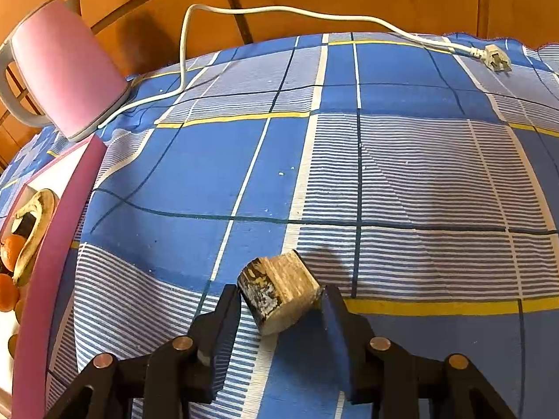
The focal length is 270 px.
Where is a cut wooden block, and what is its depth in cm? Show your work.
Position in the image: (280, 293)
Endpoints: (248, 305), (311, 274)
Span in the image = √((311 − 248)² + (305 − 274)²) = 70 px
Physical span ≈ 2.9 cm
Distance = focal length × physical span / span in the image = 270 × 2.9 / 70 = 11.2 cm
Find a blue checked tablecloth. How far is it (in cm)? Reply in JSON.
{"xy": [418, 177], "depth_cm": 15.2}
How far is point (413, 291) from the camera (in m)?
0.115
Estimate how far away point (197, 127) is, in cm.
23.9
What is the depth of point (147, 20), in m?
0.339
